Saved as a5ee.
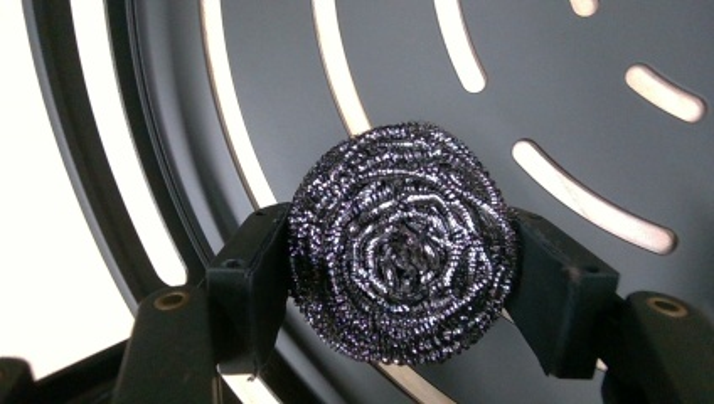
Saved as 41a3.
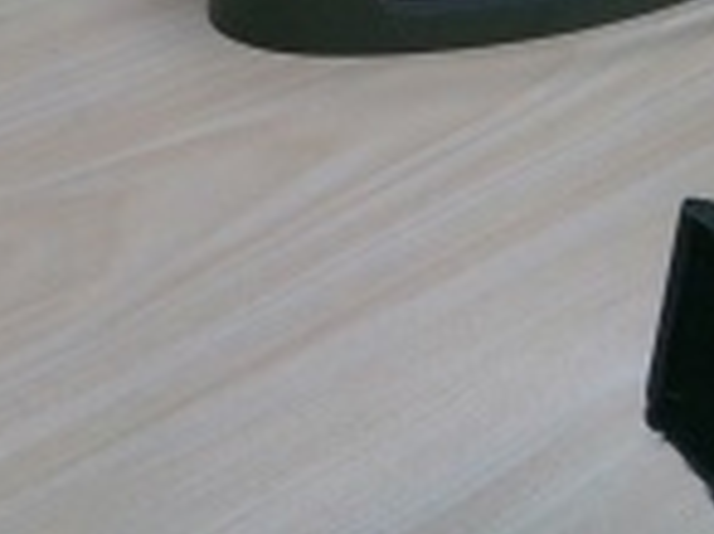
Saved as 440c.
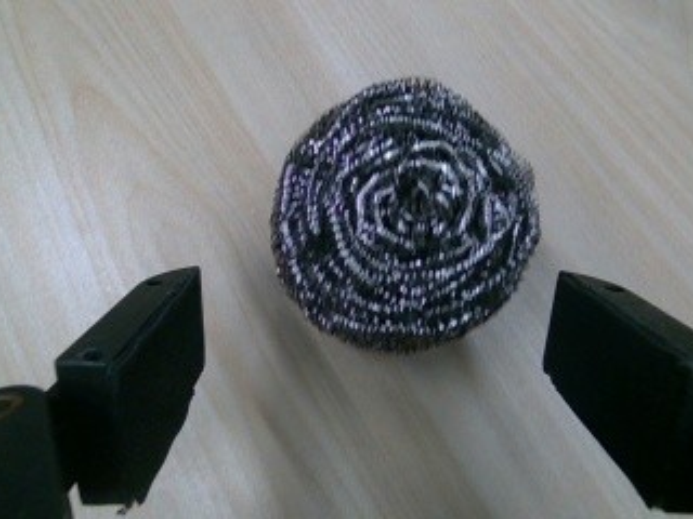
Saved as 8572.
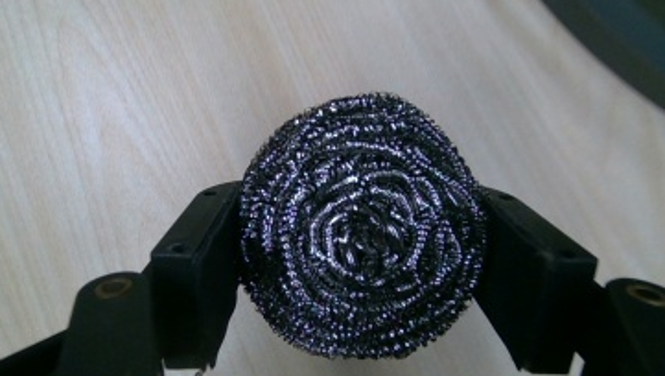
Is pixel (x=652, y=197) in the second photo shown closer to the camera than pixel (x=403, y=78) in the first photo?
no
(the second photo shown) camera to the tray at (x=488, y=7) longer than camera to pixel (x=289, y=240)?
yes
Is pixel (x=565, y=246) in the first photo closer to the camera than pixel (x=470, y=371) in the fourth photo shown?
yes
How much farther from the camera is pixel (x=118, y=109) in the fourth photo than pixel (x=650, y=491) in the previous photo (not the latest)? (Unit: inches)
3.0
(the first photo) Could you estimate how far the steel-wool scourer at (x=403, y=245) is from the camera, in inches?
2.8
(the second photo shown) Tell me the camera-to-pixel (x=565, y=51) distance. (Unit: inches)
12.0
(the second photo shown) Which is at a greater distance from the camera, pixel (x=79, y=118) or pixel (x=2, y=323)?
pixel (x=79, y=118)
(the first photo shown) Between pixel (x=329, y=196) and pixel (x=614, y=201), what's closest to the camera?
pixel (x=329, y=196)
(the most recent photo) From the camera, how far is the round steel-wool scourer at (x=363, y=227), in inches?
3.0
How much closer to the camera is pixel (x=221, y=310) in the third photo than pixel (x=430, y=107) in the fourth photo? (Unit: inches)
1.0
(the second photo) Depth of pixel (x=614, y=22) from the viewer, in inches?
12.4
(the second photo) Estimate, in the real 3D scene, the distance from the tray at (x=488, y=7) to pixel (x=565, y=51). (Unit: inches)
1.0
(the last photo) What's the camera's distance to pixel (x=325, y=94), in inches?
5.9
